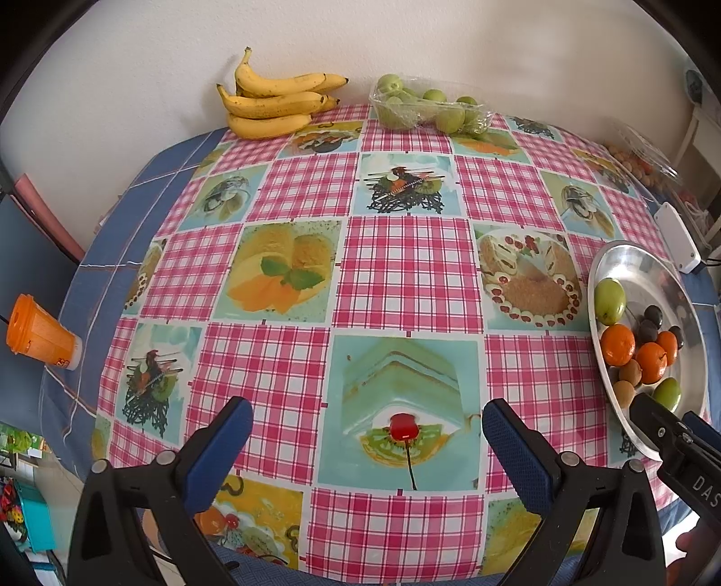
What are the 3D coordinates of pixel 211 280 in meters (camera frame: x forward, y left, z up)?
(0.258, 0.163, 0.039)

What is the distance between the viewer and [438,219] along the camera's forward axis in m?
0.260

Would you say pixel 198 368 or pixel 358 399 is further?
pixel 198 368

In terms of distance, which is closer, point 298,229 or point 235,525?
point 235,525

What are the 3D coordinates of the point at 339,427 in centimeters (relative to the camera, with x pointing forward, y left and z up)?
(18.7, 1.9, -7.9)

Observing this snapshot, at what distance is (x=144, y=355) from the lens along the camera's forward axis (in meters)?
0.226

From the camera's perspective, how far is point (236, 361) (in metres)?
0.216

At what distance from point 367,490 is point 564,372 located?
0.182 meters

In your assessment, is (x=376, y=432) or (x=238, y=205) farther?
(x=238, y=205)

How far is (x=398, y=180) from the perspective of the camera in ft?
0.961

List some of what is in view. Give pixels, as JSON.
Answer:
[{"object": "round steel plate", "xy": [649, 266]}, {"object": "orange cup", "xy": [38, 334]}]

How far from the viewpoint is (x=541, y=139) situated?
0.336 metres

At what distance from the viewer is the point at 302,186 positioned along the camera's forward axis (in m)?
0.304

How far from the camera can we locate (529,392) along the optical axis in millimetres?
182

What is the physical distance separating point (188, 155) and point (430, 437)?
63.6cm

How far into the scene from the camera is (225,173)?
34.1 cm

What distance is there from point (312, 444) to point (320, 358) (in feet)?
0.218

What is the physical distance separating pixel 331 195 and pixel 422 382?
223 mm
